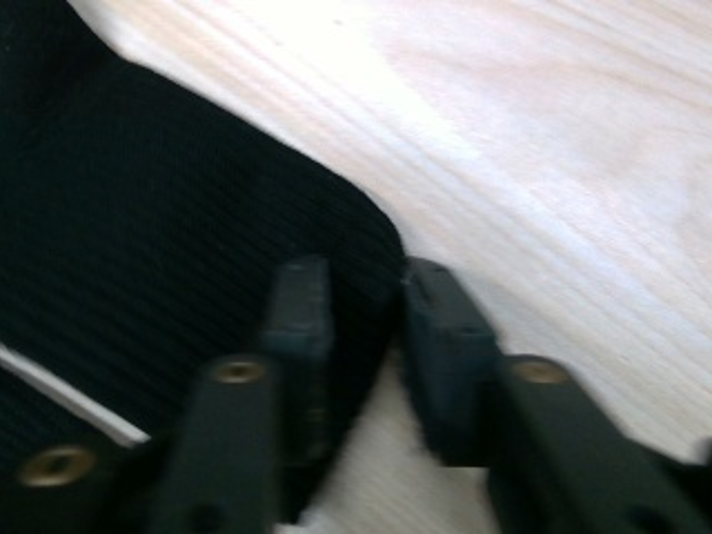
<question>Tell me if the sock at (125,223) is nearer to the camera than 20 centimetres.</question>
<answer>Yes</answer>
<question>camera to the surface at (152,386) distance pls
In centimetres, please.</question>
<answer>9.4</answer>
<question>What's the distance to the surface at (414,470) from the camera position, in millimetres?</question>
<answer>111</answer>
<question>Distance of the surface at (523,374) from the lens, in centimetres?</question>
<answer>7.2</answer>
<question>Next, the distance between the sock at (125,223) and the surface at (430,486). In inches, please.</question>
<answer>3.5</answer>
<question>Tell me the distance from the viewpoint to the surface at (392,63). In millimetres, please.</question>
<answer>123</answer>
